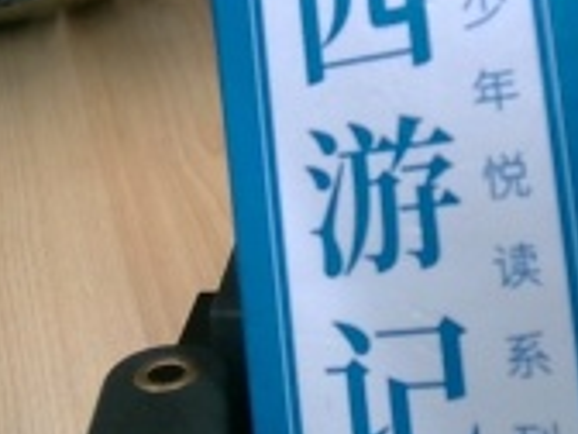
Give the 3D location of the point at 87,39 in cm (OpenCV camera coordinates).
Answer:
(-8.8, -7.9, 33.8)

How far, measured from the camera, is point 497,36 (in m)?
0.066

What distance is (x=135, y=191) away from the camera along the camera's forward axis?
0.913ft

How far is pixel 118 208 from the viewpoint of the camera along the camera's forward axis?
0.898 feet

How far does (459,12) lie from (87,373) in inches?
7.66

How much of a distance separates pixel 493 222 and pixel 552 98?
0.012m

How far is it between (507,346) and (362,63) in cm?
2.9

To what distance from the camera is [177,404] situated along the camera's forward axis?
0.072 m

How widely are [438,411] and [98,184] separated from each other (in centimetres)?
23.2

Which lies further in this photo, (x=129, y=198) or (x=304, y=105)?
(x=129, y=198)

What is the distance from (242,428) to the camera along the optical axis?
7.9 centimetres

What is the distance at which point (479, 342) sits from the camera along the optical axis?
0.067m

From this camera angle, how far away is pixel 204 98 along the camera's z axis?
306mm

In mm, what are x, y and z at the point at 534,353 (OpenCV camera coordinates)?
(22, 12, 65)

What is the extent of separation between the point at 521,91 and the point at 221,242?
0.655 ft

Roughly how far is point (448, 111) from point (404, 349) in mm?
22

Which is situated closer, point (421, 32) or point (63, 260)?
point (421, 32)

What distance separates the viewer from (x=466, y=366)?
67 mm

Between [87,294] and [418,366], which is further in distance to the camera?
[87,294]

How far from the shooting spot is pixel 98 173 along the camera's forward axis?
0.286 meters

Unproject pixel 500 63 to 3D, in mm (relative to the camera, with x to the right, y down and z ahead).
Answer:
(19, -14, 66)
